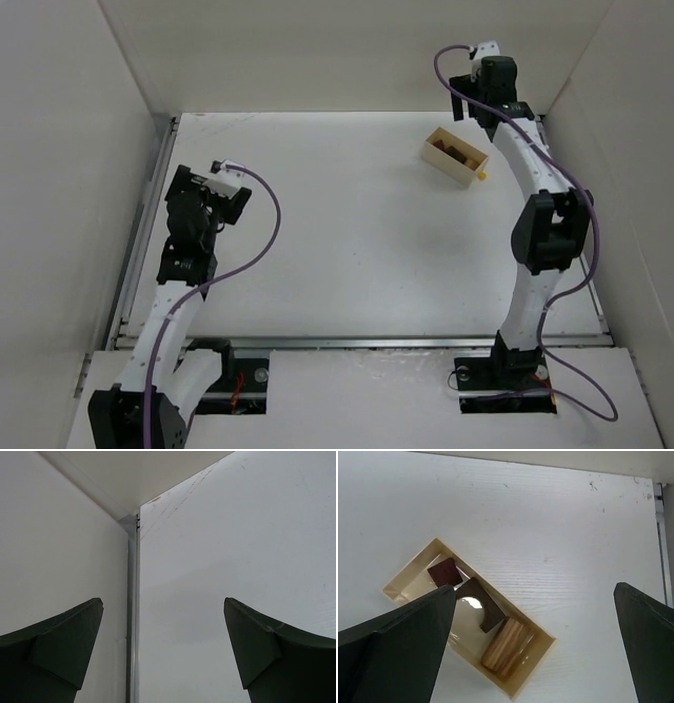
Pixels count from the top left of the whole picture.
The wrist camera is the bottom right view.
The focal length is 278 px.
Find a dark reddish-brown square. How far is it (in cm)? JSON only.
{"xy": [444, 572], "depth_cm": 32.0}
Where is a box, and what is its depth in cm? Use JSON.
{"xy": [529, 661], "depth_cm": 31.4}
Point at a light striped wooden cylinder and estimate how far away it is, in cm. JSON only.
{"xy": [504, 645], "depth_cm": 31.6}
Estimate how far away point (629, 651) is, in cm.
12.4
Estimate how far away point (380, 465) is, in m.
0.342
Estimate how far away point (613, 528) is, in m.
0.420
